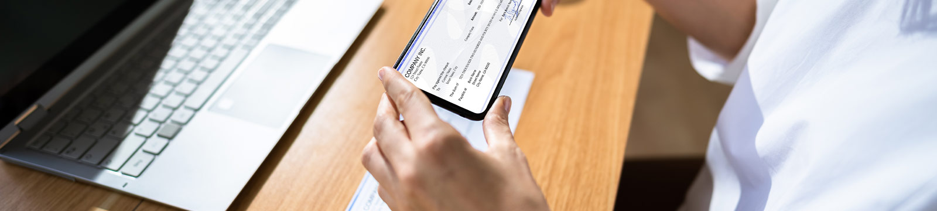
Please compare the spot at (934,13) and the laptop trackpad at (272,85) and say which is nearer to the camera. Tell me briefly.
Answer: The spot at (934,13) is nearer the lens.
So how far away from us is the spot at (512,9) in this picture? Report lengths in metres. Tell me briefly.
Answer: 0.531 m, roughly.
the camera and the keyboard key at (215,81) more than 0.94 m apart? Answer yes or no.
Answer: No.
